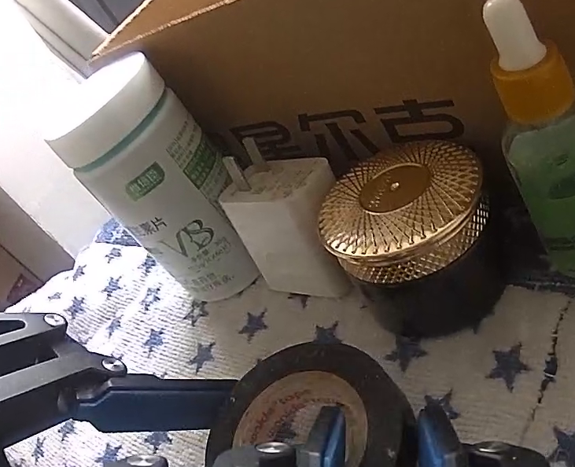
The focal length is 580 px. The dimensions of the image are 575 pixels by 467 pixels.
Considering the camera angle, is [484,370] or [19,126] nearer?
[484,370]

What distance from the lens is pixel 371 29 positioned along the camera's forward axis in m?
0.199

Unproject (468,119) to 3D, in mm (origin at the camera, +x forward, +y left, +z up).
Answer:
(215, -67, 44)

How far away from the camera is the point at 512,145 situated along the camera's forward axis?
17.8 centimetres

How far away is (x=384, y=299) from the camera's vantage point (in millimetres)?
217

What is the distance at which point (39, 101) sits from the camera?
1189mm

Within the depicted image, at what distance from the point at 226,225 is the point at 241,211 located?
2.7cm

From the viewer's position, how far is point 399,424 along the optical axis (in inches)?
5.34

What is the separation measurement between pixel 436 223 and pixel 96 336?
236 millimetres

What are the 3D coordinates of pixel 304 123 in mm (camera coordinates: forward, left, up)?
(257, -7, 48)

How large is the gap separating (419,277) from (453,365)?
0.126 ft

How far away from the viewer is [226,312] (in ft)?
0.973

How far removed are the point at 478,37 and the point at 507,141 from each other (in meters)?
0.036

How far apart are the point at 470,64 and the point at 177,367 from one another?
0.198m

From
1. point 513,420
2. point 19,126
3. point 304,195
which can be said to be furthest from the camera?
point 19,126

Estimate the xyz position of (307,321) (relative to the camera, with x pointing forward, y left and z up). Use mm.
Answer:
(264, -9, -39)

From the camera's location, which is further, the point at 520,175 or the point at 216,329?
the point at 216,329

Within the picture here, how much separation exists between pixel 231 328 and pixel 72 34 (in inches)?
47.21

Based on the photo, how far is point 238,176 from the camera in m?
0.251

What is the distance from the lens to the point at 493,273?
21.0 cm

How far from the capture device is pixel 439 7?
17.8cm

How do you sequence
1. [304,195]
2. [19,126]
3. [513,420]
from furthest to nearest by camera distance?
[19,126], [304,195], [513,420]

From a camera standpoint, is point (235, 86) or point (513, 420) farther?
point (235, 86)
